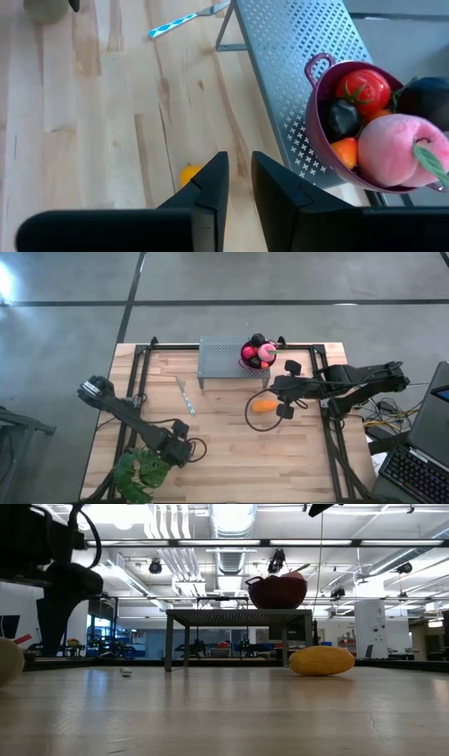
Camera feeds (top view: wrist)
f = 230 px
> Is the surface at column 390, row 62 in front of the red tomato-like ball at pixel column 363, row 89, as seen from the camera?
No.
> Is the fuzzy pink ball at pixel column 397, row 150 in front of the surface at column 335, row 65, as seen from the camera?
Yes.
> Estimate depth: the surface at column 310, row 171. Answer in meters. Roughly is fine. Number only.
0.28
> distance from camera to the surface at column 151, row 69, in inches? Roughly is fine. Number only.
17
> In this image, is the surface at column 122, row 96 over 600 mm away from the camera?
No.
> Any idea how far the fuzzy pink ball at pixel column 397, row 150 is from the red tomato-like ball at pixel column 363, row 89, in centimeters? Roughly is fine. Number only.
8
